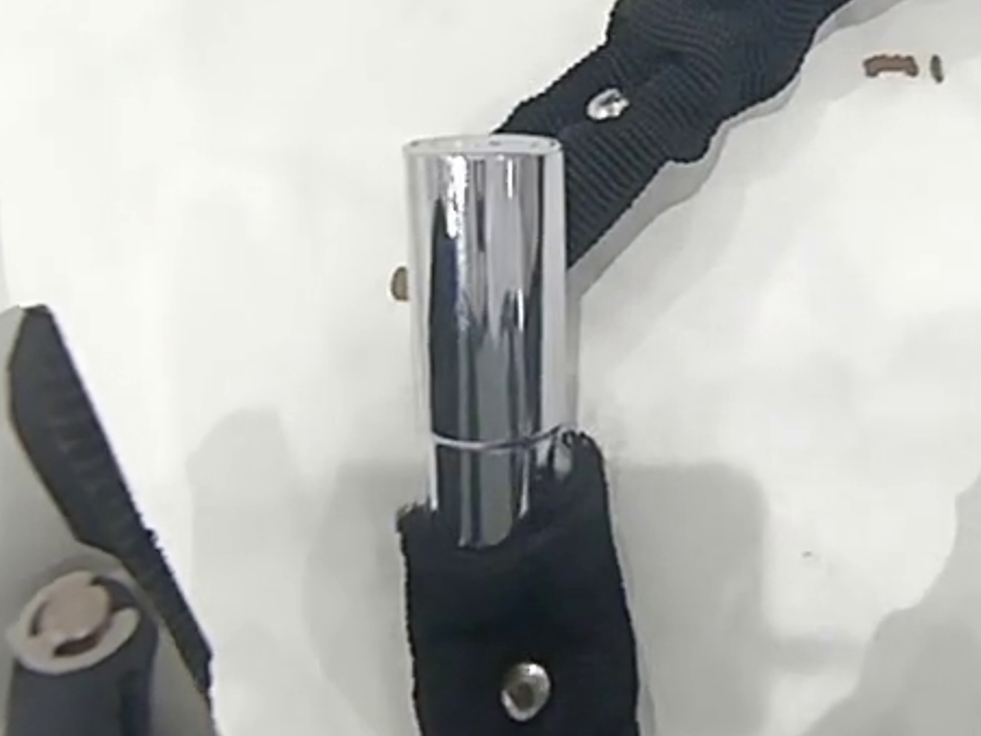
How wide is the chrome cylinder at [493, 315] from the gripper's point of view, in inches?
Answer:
about 0.7 in
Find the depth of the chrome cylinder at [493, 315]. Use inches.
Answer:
about 4.7 in
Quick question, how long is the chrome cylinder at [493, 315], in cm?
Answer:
about 4.6 cm
